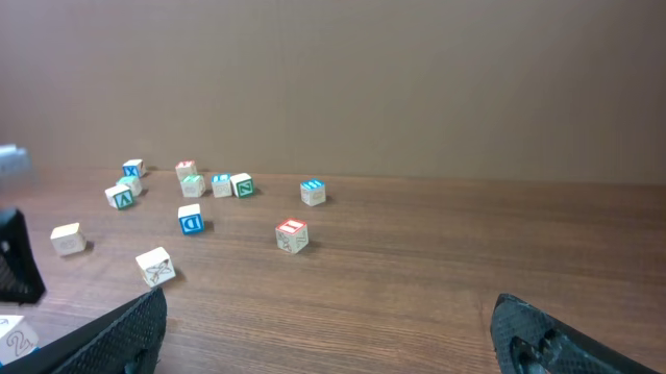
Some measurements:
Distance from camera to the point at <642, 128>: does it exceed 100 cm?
No.

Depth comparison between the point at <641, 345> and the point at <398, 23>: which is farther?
The point at <398, 23>.

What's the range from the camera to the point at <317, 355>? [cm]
About 28.9 cm.

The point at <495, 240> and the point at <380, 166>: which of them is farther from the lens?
The point at <380, 166>.

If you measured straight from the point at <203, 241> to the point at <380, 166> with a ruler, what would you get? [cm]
About 32.9 cm.

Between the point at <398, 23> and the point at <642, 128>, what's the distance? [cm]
About 40.1 cm.

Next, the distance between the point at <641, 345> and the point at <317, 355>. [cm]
About 27.1 cm.

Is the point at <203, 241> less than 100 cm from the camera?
Yes.

